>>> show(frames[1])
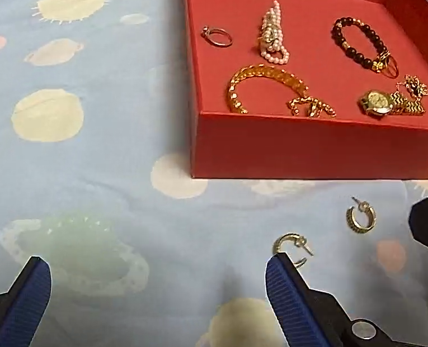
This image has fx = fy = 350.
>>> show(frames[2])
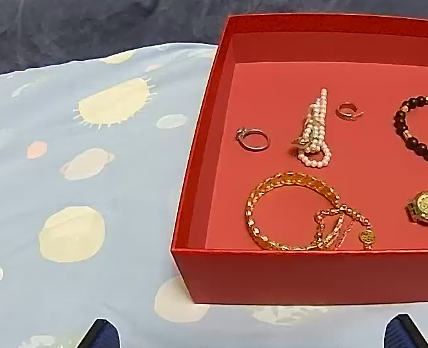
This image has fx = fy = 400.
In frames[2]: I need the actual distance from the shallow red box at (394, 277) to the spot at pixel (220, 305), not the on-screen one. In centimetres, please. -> 9 cm
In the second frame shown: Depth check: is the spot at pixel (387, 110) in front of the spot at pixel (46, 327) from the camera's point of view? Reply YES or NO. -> NO
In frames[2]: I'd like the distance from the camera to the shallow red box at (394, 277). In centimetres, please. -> 16 cm
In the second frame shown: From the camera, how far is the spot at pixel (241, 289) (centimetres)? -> 18 cm
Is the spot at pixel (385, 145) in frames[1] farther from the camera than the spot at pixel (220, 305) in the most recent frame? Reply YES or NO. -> NO
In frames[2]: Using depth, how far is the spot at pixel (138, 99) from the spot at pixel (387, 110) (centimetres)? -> 20 cm
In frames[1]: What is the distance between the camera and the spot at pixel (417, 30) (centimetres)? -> 29 cm
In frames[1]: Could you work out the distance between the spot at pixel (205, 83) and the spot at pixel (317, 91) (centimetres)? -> 8 cm
